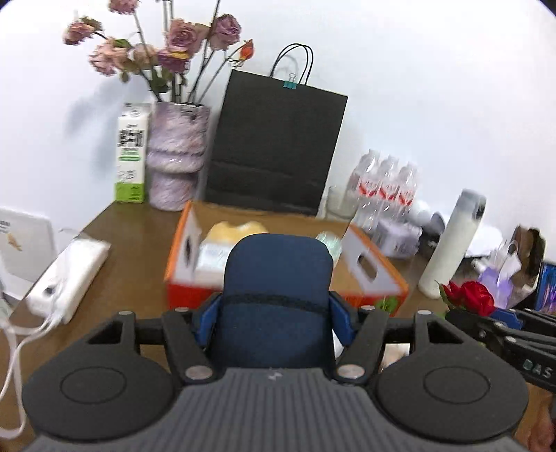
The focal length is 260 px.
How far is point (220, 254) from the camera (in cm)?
36.6
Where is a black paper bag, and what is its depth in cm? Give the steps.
Pixel: (278, 150)
Opposite edges: (214, 133), (331, 162)
Size in the image = √((331 − 214)² + (162 − 133)²) = 121 px
Real size ≈ 24.9 cm
Distance = focal length × real size ÷ size in the image = 260 × 24.9 ÷ 121 = 53.5 cm
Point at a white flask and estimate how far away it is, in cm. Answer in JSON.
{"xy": [452, 243], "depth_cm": 42.0}
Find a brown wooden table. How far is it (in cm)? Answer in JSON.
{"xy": [136, 236], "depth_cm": 42.7}
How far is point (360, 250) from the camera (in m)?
0.475
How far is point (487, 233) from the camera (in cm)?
70.3
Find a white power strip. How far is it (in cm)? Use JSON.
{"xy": [68, 275], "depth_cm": 25.8}
